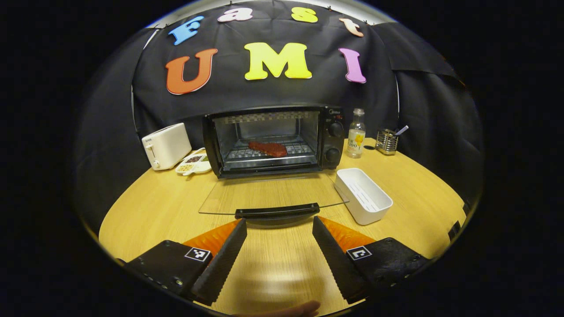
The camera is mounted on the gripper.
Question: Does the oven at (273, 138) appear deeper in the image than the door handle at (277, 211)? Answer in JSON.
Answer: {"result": true}

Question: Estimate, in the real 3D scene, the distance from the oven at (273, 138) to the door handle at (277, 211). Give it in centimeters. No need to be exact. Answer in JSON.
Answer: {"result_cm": 35}

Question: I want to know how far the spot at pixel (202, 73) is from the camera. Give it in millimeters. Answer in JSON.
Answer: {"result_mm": 472}

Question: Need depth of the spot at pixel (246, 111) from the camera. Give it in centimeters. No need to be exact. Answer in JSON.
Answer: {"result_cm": 27}

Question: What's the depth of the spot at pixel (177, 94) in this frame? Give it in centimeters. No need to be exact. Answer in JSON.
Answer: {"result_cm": 48}

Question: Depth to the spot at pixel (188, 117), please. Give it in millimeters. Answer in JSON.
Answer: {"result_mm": 549}

